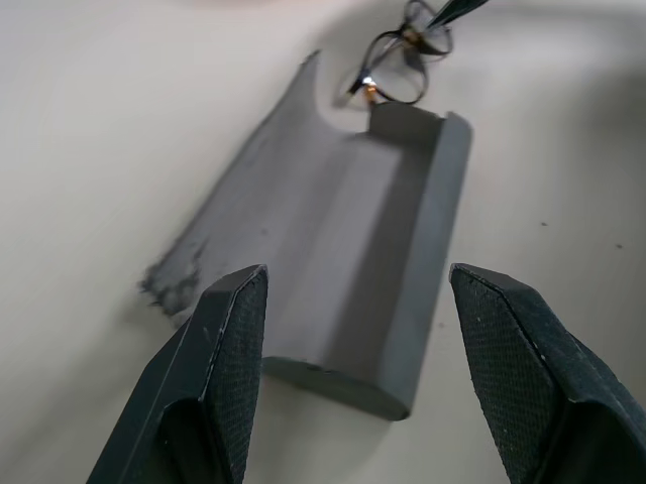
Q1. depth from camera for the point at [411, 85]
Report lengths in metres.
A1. ~0.258 metres

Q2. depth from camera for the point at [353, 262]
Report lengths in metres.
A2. ~0.176 metres

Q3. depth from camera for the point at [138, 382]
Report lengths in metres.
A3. ~0.063 metres

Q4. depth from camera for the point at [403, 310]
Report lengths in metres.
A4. ~0.136 metres

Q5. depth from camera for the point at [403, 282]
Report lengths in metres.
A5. ~0.141 metres

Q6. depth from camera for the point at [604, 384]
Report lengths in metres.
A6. ~0.060 metres

